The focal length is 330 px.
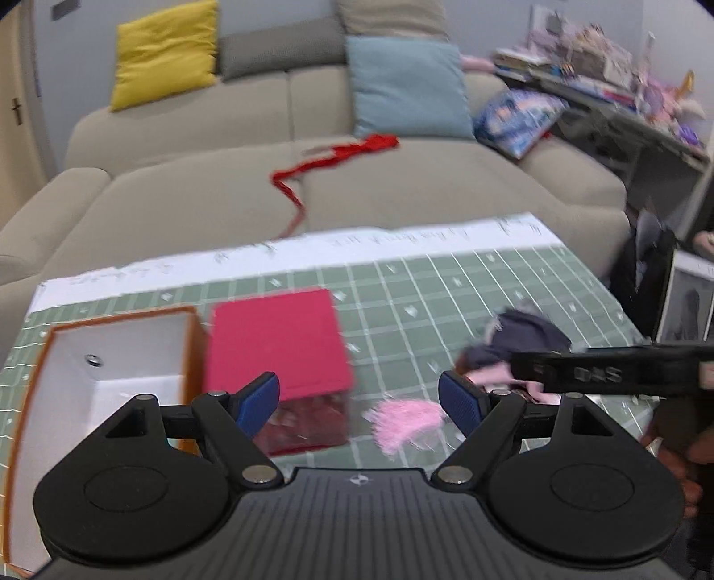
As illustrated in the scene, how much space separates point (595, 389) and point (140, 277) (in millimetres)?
657

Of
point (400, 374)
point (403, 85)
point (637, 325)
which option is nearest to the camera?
point (400, 374)

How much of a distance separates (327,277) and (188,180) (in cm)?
60.7

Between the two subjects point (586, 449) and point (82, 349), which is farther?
point (82, 349)

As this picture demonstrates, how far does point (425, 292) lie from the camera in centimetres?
50.4

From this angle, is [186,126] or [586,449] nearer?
[586,449]

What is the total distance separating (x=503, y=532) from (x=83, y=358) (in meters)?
0.475

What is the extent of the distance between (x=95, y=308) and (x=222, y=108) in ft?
2.909

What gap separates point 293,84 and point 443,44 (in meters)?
0.605

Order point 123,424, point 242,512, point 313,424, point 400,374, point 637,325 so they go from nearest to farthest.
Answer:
point 242,512, point 123,424, point 313,424, point 400,374, point 637,325

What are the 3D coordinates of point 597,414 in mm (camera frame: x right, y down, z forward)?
(66, 32, 71)

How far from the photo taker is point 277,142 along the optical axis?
43.26 inches

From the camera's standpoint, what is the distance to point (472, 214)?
71.1 centimetres

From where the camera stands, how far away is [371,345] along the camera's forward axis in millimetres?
429

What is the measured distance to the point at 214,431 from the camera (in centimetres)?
7.2

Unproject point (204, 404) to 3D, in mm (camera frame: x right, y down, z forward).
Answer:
(-45, 31, 86)

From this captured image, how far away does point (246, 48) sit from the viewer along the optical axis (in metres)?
0.938

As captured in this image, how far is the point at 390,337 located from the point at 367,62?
1.026m

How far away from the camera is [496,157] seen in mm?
990

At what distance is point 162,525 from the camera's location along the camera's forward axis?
0.041m

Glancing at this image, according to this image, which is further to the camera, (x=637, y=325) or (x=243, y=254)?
(x=637, y=325)

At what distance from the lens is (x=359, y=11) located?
3.078 feet

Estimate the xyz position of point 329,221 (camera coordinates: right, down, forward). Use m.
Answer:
(-0.060, -0.159, 0.679)
